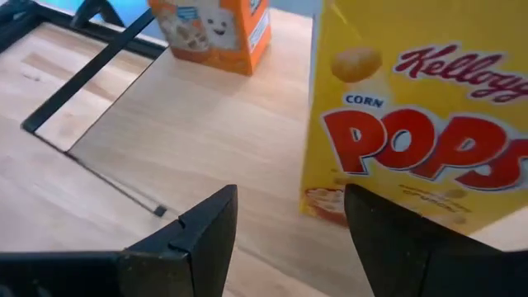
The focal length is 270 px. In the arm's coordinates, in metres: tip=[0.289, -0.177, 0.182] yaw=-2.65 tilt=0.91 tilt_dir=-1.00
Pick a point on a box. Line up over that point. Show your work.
Box: pixel (217, 31)
Where the gripper would land: (296, 225)
Offset right in the picture: about -0.046 m
Offset up in the picture: about 0.117 m
Picture right, in the arm's axes = (cos(yaw), sin(yaw)) = (cos(-2.65), sin(-2.65)) = (-0.882, -0.472)
Picture up, in the arm's axes = (-sin(yaw), cos(yaw)) = (0.472, -0.882)
Move = offset right * picture right + offset up * picture up = -0.046 * (-0.882, -0.472) + 0.117 * (0.472, -0.882) = (0.096, -0.081) m
New position = tip + move = (0.289, -0.177) + (0.096, -0.081) = (0.385, -0.258) m
Distance to move = sqrt(0.096^2 + (-0.081)^2) = 0.126 m
Lined up already (within 0.02 m)? 0.126 >= 0.02, so no
